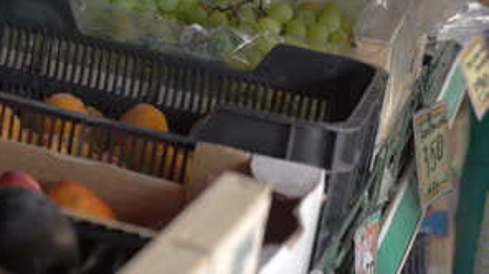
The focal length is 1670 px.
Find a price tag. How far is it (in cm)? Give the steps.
Location: (432, 152)
Opposite edges: (432, 202), (433, 104)
Size in the image = sqrt((433 - 432)^2 + (202 - 104)^2) = 98 px
True size ≈ 9.0 cm
Distance from the camera = focal length * true size / size in the image = 1670 * 9.0 / 98 = 153.4 cm
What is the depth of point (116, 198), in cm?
117.5
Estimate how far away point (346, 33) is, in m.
1.513
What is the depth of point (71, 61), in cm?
140.6
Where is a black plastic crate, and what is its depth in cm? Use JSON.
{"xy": [131, 75], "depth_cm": 138.3}
